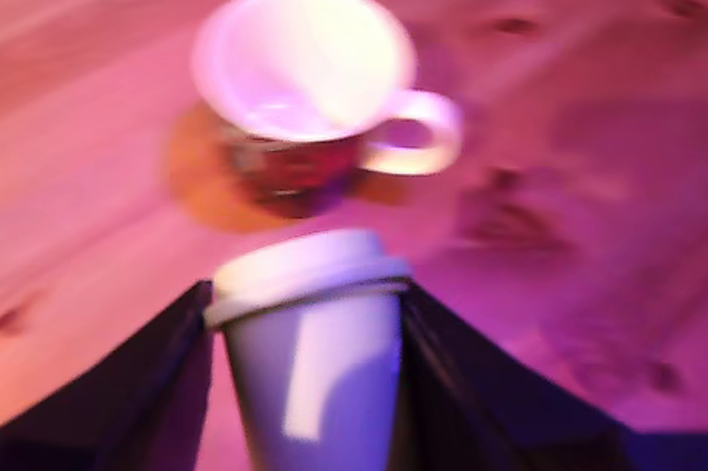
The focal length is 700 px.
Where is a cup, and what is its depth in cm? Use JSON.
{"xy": [307, 310], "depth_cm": 9.8}
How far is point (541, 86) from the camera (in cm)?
38.0
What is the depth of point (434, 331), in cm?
10.4
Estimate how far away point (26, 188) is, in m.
0.334
